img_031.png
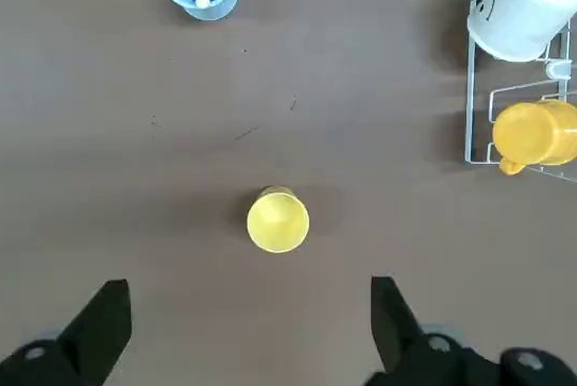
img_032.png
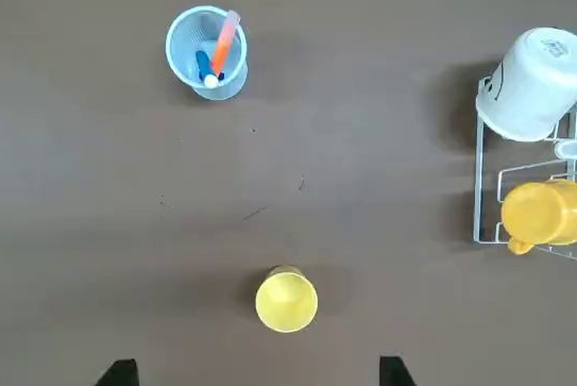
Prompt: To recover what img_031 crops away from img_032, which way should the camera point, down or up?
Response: Up

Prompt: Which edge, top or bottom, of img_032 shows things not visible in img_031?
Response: Top

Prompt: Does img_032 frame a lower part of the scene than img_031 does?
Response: No

